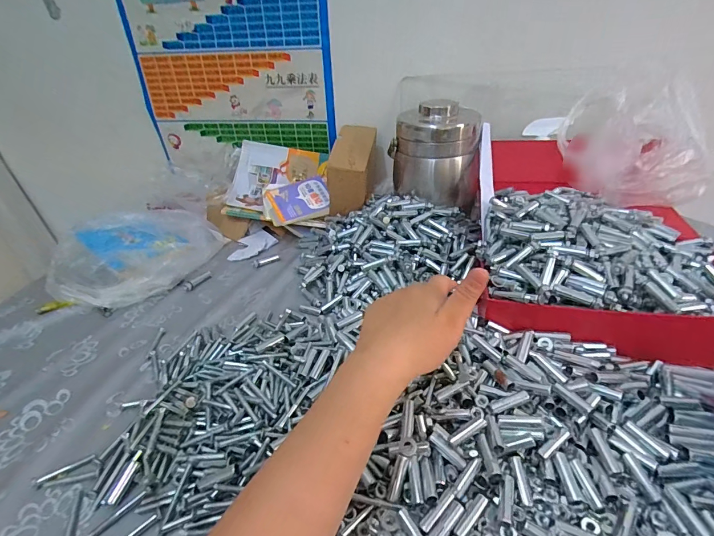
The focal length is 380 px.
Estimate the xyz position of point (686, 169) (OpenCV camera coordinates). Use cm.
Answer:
(45.6, -13.7, 52.2)

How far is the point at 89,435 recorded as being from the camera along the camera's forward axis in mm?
428

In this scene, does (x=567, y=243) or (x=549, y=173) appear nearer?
(x=567, y=243)

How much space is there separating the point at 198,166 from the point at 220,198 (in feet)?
0.84

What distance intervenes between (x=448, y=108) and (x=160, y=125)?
72.1 cm

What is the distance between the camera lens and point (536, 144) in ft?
2.51

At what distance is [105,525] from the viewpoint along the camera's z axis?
1.141 feet

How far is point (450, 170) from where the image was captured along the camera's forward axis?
68.7 cm

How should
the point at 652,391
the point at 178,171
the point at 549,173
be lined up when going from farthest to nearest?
the point at 178,171
the point at 549,173
the point at 652,391

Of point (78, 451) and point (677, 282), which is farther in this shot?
point (677, 282)

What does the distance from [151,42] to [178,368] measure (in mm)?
774

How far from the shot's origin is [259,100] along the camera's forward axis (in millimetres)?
868

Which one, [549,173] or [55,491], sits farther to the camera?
[549,173]

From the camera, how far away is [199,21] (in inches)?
31.47

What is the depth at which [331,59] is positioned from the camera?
796 millimetres

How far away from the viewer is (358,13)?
2.443 feet

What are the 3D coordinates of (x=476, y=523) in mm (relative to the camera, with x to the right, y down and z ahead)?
(100, 214, 316)

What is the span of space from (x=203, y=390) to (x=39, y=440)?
190 millimetres

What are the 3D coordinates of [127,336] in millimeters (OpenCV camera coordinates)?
(-343, 103, 564)

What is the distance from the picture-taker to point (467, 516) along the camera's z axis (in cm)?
31.9

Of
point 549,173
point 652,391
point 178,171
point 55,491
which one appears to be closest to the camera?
point 55,491

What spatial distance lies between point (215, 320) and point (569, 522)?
494 millimetres

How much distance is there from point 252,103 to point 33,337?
2.054 ft
